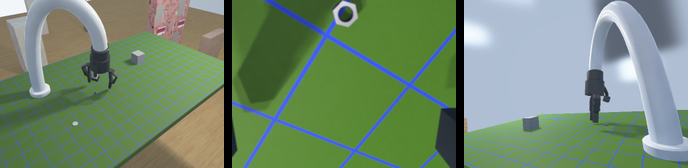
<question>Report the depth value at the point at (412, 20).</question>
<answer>The point at (412, 20) is at a depth of 96 millimeters.</answer>
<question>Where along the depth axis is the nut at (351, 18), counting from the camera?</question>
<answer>In this image, the depth of the nut at (351, 18) is roughly 88 millimeters.</answer>
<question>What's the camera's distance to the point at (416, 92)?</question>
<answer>The point at (416, 92) lies at roughly 116 millimeters from the camera.</answer>
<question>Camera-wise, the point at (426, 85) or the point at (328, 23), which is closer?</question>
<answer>The nearer to the camera, of the point at (426, 85) and the point at (328, 23), is the point at (328, 23).</answer>
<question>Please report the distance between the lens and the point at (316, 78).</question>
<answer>The point at (316, 78) is at a depth of 102 millimeters.</answer>
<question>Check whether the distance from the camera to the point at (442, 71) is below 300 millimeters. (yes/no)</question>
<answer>yes</answer>
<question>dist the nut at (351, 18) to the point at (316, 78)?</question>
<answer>The vector from the nut at (351, 18) to the point at (316, 78) has a length of 34 millimeters.</answer>
